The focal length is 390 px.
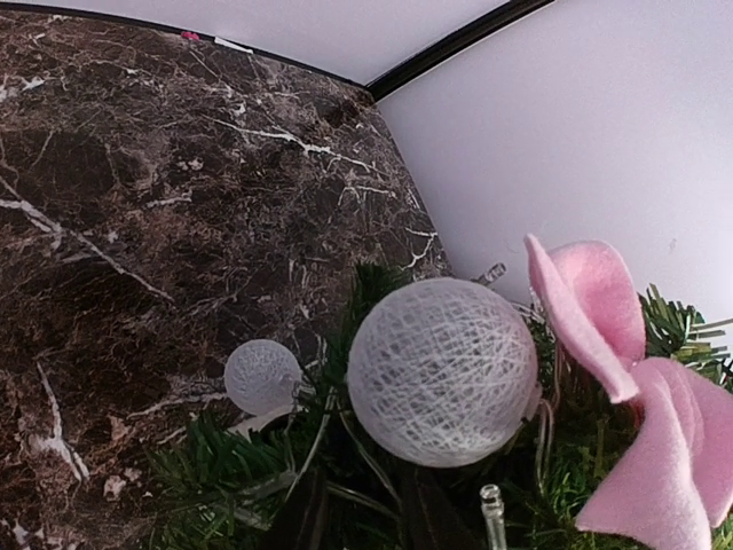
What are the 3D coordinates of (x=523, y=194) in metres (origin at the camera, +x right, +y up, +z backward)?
(0.303, 0.149, -0.659)

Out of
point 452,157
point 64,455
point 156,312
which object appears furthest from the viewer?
point 452,157

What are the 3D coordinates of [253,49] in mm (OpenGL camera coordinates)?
(-140, 307, -461)

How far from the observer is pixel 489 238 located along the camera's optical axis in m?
0.712

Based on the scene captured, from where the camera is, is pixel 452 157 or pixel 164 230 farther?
pixel 452 157

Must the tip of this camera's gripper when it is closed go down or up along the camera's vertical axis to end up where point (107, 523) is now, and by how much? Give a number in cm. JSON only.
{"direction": "down", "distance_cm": 8.7}

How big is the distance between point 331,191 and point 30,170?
13.00 inches

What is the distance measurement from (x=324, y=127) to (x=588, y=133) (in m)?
0.455

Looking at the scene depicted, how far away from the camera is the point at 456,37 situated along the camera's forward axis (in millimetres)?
630

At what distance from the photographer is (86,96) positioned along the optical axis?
23.6cm

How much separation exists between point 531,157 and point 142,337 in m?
0.662

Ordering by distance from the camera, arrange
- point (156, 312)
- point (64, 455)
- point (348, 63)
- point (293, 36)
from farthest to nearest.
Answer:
point (348, 63)
point (293, 36)
point (156, 312)
point (64, 455)

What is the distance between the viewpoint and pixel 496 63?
0.628 metres

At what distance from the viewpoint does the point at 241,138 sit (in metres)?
0.366

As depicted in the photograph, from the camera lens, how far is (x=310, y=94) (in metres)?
0.507

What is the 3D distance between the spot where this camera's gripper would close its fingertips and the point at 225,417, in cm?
19.4

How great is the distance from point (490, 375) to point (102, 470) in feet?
0.715

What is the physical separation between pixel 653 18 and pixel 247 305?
789 mm

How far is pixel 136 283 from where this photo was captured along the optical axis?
23.7cm

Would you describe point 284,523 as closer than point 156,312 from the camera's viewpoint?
Yes

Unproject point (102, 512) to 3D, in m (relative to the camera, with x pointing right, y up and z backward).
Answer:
(-0.145, -0.135, -0.163)

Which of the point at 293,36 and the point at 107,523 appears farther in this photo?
the point at 293,36

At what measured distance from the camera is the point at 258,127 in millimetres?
393

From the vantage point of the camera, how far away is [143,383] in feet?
0.713

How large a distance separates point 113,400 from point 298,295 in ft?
0.636

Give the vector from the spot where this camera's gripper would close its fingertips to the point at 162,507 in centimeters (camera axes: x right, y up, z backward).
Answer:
(-12.2, -8.8, -10.0)

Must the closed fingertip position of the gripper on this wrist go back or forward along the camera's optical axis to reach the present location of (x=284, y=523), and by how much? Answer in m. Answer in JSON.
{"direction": "back", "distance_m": 0.027}
